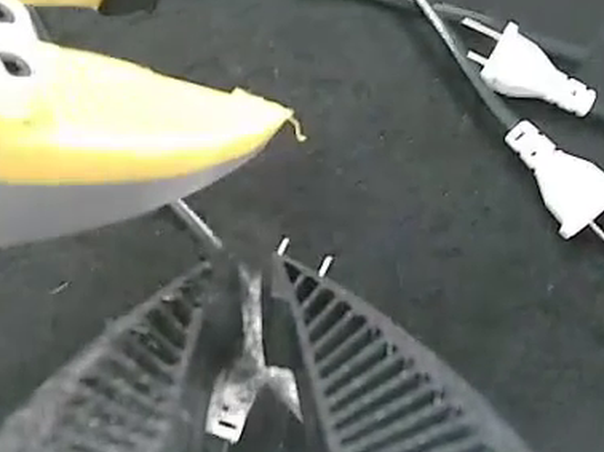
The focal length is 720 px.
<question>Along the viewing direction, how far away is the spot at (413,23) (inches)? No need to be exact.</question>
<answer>10</answer>
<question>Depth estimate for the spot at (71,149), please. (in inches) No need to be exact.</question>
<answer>4</answer>
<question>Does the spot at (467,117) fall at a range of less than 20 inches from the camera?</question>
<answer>Yes.</answer>
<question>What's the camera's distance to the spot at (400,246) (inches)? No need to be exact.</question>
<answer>9</answer>
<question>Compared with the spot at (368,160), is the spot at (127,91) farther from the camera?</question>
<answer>No.</answer>
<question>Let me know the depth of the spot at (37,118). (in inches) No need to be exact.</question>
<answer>4</answer>
